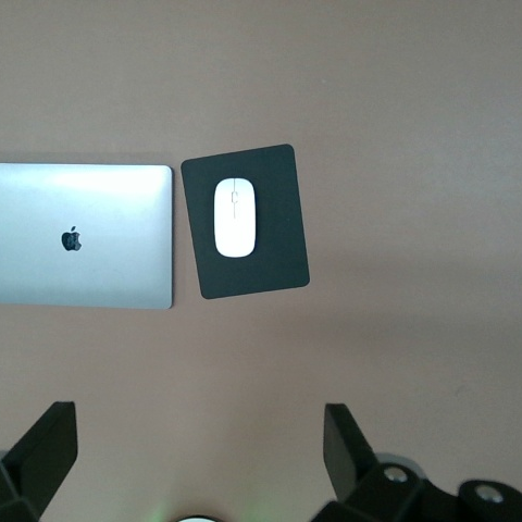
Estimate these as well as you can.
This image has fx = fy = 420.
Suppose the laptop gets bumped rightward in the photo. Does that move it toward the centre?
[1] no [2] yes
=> 2
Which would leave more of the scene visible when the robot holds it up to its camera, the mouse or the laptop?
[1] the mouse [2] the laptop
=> 1
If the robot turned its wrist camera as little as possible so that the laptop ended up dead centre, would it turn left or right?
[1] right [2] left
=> 2
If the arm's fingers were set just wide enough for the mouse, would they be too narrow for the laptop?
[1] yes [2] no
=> 1
